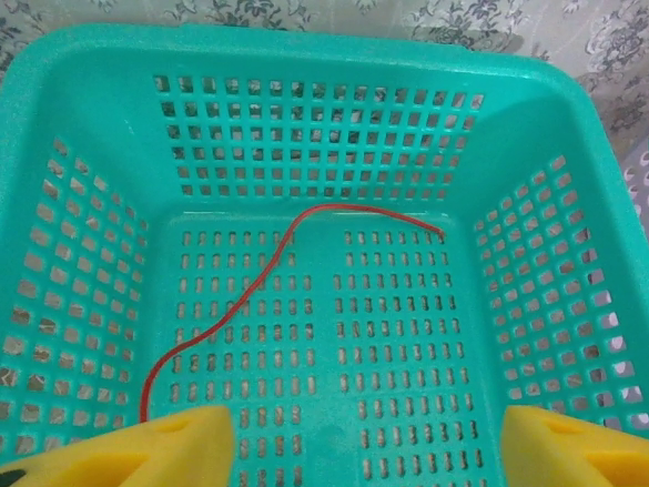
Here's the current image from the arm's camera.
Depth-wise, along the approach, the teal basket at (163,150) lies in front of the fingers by 0.16 m.
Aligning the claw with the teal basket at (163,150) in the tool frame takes 0.11 m to the left and 0.03 m up.
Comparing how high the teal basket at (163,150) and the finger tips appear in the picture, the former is higher.
